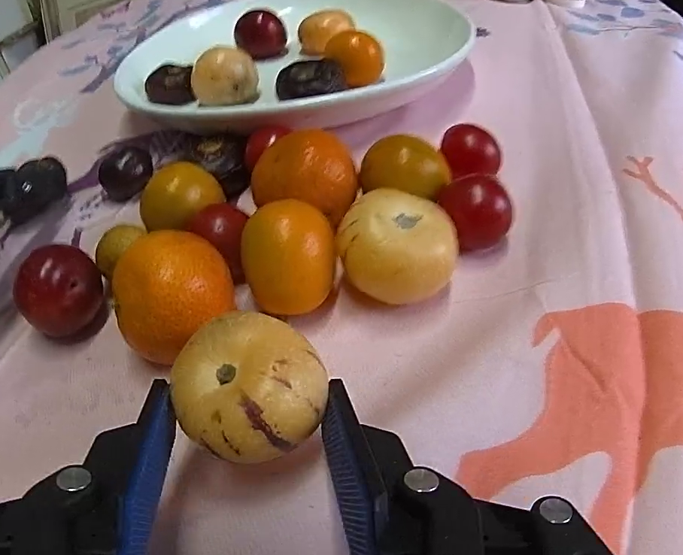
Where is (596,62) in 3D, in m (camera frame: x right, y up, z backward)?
(0.208, 0.162, -0.295)

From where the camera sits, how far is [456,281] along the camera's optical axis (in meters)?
0.175

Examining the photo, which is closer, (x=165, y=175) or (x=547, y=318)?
(x=547, y=318)

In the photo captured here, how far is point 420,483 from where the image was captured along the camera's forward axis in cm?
7.8

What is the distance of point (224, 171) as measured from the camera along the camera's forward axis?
21.6 centimetres

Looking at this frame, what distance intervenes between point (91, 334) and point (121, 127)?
0.638ft

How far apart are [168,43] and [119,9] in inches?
16.54

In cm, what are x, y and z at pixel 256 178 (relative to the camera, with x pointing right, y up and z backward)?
(-3.5, 4.1, -18.8)

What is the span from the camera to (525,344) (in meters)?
0.150

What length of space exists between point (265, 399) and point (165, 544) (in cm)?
6.5

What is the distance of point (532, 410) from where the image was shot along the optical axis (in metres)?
0.134

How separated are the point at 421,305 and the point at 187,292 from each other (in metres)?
0.084

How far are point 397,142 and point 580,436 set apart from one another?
5.21 inches

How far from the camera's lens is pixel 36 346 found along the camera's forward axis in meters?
0.170

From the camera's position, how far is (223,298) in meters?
0.148

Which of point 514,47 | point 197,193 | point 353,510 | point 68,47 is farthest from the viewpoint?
point 68,47

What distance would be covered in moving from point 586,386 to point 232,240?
138 mm

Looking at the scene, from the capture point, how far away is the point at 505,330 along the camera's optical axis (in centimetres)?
15.5

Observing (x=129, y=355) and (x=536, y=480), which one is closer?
(x=536, y=480)

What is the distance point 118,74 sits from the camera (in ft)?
0.914

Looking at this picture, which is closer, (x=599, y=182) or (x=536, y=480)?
(x=536, y=480)

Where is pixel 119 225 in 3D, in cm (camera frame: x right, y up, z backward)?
(-9.6, 2.3, -18.5)

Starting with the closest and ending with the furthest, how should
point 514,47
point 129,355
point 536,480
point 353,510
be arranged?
1. point 353,510
2. point 536,480
3. point 129,355
4. point 514,47
